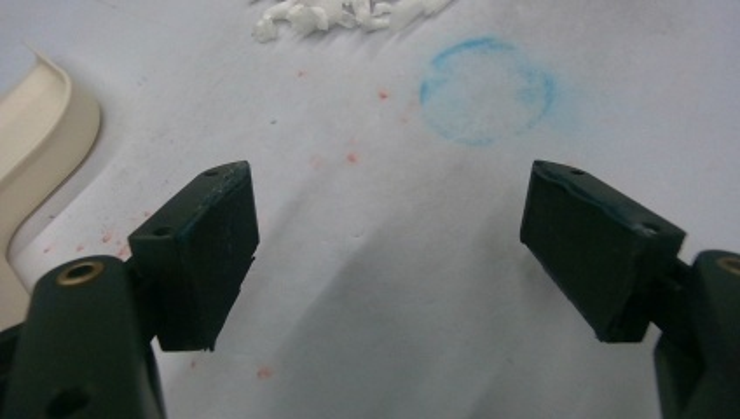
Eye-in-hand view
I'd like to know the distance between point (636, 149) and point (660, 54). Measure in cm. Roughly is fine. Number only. 4
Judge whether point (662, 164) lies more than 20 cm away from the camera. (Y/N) N
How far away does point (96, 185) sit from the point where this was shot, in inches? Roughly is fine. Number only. 6
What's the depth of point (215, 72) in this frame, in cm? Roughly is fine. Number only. 18
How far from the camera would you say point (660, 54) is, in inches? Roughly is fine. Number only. 5
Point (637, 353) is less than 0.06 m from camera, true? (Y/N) N
